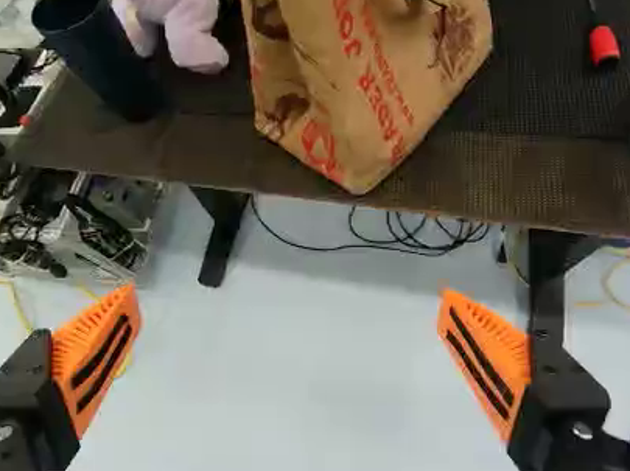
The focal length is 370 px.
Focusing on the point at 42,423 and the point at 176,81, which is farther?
the point at 176,81

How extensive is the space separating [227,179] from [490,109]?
1.103ft

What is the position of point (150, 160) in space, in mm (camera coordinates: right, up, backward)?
(-228, 103, -493)

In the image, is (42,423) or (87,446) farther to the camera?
(87,446)

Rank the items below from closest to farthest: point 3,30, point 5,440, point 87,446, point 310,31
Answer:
point 5,440
point 310,31
point 3,30
point 87,446

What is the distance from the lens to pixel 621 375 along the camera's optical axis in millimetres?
860

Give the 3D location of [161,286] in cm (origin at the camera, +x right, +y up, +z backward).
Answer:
(-47.0, -15.8, -110.7)

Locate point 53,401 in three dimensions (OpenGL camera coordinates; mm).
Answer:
(-81, -51, -110)

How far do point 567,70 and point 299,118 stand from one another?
342 millimetres

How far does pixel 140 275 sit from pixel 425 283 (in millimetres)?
844

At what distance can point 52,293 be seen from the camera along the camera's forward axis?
3.728 ft

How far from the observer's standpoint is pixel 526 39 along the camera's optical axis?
0.499 metres

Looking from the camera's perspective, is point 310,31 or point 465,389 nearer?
point 310,31

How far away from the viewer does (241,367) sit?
38.52 inches

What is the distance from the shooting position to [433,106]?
415mm

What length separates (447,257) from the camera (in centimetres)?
103.2

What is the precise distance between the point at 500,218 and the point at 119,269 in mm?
918

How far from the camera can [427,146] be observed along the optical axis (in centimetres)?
44.9

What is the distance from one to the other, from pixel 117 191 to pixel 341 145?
2.727 ft

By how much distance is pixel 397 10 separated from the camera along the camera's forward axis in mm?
335

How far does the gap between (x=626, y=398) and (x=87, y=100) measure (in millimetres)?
1207

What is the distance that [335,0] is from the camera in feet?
0.894

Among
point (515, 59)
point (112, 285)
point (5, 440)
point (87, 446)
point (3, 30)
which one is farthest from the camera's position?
point (112, 285)
